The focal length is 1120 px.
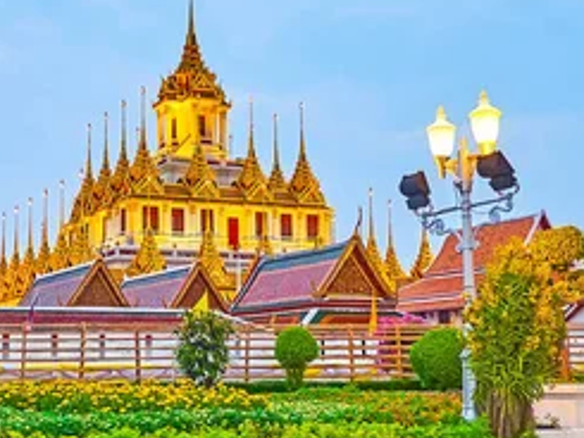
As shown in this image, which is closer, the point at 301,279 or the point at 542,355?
the point at 542,355

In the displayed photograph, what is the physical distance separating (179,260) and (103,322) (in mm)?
35443

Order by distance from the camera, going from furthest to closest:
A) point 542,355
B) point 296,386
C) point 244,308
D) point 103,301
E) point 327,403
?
point 244,308
point 103,301
point 296,386
point 327,403
point 542,355

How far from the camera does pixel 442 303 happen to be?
137 ft

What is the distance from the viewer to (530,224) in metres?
40.5

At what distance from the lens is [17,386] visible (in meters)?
15.3

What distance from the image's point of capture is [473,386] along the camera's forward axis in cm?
1331

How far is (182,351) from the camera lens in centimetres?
1988

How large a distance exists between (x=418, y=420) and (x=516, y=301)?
74.9 inches

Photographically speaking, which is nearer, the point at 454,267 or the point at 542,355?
the point at 542,355

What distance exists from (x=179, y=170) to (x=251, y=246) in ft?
22.6

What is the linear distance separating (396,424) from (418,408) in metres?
0.97

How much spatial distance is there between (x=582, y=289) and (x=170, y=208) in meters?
56.4

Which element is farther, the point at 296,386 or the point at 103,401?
the point at 296,386

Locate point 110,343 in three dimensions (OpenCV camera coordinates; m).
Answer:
(-4.37, 3.02, 26.73)

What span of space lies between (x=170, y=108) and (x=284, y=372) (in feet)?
160

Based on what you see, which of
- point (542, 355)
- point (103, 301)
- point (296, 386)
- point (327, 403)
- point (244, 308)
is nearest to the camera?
point (542, 355)

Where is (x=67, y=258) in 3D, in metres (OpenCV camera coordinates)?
(-12.84, 2.27, 63.33)

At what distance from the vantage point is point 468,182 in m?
13.1

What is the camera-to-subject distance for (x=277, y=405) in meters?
14.4

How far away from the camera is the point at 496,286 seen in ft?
39.9

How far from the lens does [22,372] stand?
893 inches

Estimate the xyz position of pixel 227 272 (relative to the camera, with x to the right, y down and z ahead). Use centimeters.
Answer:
(-368, 306, 6362)
